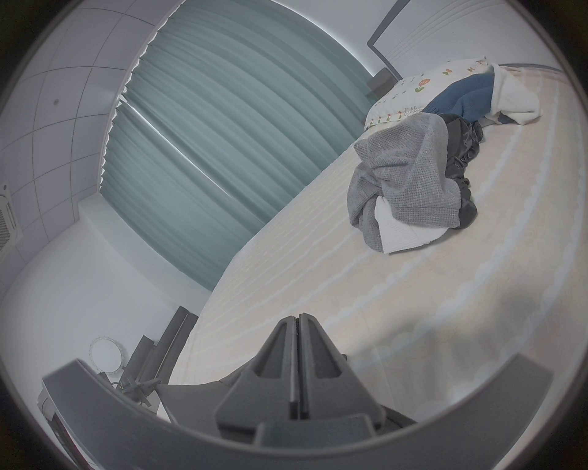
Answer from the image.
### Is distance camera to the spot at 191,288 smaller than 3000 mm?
Yes

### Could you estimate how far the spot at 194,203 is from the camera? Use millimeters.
About 1585 mm

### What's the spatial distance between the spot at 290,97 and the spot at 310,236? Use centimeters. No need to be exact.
About 127 cm

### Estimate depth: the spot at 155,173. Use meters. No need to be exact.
About 1.39 m

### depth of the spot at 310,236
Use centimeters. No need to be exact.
About 48 cm

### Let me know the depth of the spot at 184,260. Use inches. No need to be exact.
About 80 in

